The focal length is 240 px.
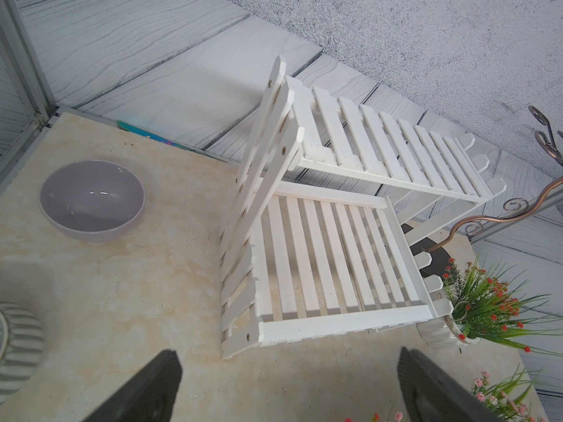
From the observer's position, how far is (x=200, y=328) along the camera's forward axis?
34.0cm

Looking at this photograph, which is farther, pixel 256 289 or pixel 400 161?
pixel 400 161

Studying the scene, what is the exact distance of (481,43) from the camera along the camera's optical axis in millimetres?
388

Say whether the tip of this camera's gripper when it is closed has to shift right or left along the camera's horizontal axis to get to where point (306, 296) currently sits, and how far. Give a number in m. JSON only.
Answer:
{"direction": "right", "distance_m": 0.031}

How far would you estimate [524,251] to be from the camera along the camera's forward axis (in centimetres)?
66.8

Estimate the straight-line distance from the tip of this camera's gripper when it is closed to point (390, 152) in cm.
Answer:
21.9

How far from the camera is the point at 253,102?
446mm

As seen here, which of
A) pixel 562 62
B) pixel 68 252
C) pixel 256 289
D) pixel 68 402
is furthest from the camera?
pixel 562 62

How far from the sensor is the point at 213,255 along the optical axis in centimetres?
40.4

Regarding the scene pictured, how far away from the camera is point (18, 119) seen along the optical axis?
39.5 centimetres

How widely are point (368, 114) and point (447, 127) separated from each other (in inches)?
13.90

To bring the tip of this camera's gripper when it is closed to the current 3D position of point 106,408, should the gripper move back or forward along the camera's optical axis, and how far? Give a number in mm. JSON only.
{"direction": "back", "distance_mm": 32}

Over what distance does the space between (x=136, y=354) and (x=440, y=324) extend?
0.526m

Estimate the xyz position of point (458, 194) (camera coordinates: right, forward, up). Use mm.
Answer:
(208, 276, 17)

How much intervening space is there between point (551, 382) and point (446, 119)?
68.0cm

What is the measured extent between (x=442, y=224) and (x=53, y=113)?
2.247ft

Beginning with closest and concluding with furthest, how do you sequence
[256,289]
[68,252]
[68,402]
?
[256,289] < [68,402] < [68,252]

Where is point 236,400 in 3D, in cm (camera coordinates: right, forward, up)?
(-6.1, 31.2, -24.3)

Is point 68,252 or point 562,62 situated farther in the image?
point 562,62

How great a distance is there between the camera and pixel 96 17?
35.0cm

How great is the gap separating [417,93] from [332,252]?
0.336m

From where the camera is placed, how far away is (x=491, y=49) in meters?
0.393

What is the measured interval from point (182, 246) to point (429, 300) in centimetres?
39.6

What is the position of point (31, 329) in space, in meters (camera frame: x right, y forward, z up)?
(-0.257, 0.239, -0.114)

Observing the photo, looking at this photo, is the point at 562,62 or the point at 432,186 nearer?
the point at 432,186

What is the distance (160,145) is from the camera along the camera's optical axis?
1.564ft

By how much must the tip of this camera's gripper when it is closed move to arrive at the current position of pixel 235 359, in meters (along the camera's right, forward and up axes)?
(-0.068, 0.243, -0.149)
